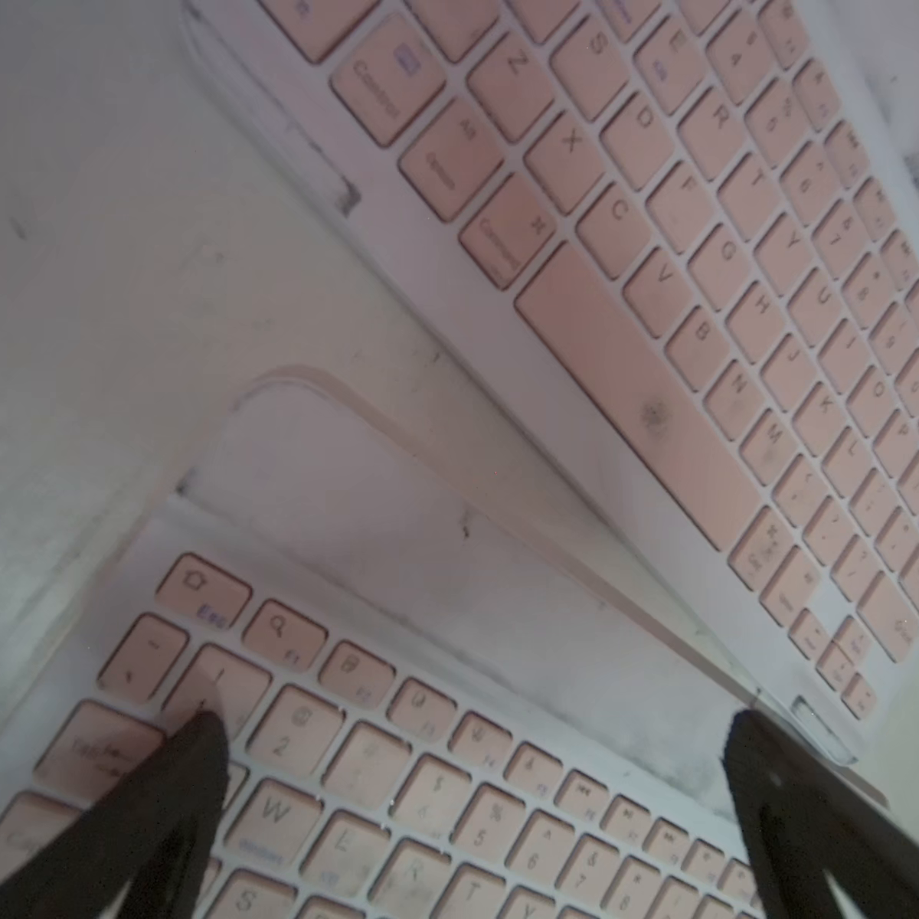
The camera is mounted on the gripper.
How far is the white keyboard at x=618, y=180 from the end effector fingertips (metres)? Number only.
0.11
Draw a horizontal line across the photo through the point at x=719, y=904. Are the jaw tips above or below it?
above
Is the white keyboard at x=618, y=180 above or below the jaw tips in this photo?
above
